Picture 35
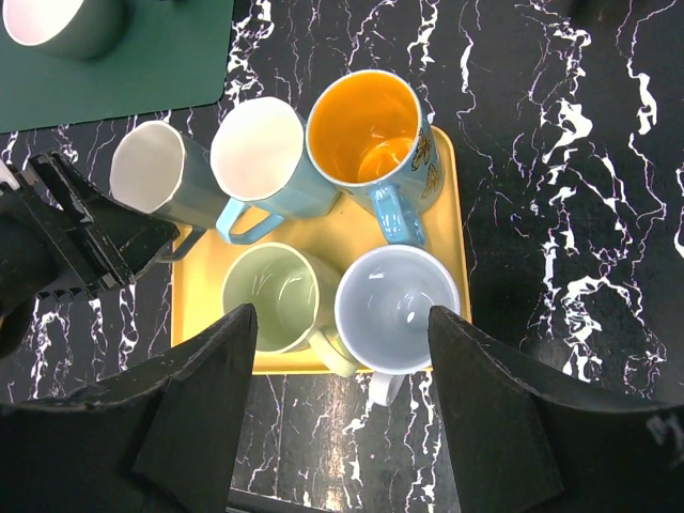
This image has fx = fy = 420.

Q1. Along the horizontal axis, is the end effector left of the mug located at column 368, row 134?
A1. Yes

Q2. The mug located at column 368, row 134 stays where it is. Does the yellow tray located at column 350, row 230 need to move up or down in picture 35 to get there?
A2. up

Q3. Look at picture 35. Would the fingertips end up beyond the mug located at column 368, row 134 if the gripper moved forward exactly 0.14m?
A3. No

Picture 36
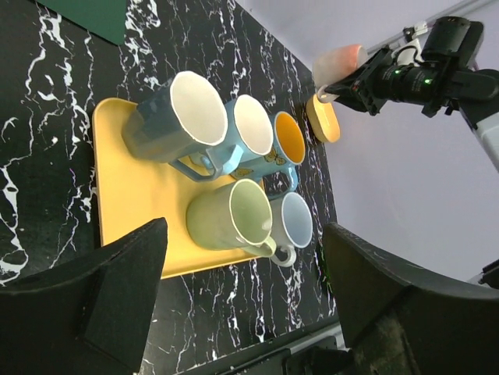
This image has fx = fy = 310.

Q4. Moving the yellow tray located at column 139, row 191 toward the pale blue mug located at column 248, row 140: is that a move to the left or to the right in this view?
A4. right

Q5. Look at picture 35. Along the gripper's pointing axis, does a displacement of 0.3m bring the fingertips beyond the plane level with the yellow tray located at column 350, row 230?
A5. Yes

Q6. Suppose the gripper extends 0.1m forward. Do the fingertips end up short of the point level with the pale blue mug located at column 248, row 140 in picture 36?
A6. Yes

